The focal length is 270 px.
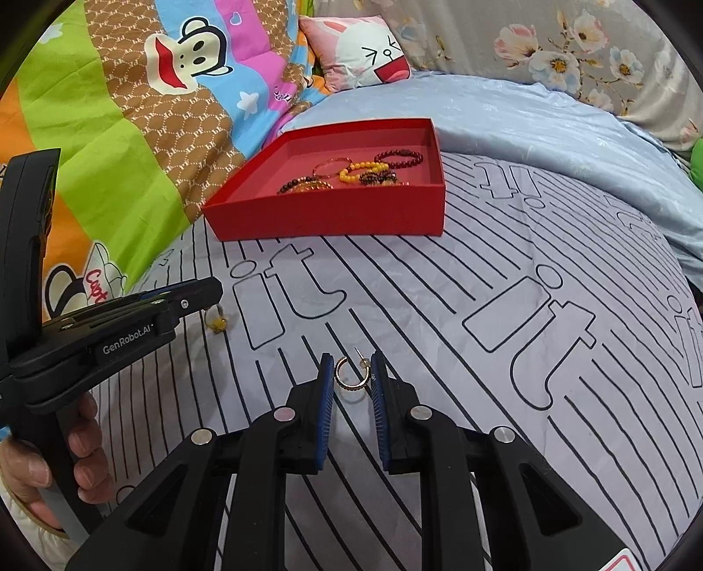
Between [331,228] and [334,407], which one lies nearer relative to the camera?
[334,407]

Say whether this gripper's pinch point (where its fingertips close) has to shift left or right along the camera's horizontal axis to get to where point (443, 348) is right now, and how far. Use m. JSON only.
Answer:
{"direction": "right", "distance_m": 0.055}

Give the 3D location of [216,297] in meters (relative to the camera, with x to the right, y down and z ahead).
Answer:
(-0.092, 0.001, 0.168)

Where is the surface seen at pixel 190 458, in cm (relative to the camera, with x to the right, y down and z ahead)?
(-4.4, 4.4, 5.4)

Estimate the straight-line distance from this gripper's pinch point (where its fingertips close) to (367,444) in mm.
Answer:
44

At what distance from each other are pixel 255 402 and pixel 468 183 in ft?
1.006

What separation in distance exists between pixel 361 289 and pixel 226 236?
173mm

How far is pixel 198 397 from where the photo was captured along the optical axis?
16.2 centimetres

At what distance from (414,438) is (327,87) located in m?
0.945

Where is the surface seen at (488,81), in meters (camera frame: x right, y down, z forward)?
(0.505, -0.800, 0.682)

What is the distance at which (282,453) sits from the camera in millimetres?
66

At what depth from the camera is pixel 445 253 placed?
0.211 meters

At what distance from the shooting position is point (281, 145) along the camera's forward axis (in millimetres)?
387

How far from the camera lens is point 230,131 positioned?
0.361 metres

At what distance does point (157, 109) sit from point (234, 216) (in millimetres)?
274

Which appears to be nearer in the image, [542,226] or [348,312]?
[348,312]

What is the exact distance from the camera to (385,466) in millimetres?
67

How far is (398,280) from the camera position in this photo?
0.655ft

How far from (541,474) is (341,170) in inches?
14.42

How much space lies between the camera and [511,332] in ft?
0.509

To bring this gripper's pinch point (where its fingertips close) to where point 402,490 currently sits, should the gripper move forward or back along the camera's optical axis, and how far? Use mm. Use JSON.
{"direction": "back", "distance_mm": 19}

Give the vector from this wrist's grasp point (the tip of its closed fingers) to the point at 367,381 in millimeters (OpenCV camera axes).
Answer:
(7, 13, 24)

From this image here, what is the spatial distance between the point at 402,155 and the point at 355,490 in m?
0.390

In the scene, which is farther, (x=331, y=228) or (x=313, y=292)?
(x=331, y=228)

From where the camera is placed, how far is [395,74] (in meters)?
0.725

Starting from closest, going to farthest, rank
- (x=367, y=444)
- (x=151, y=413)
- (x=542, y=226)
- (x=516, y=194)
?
(x=367, y=444) → (x=151, y=413) → (x=542, y=226) → (x=516, y=194)

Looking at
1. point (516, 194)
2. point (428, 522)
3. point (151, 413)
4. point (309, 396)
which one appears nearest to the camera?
point (428, 522)
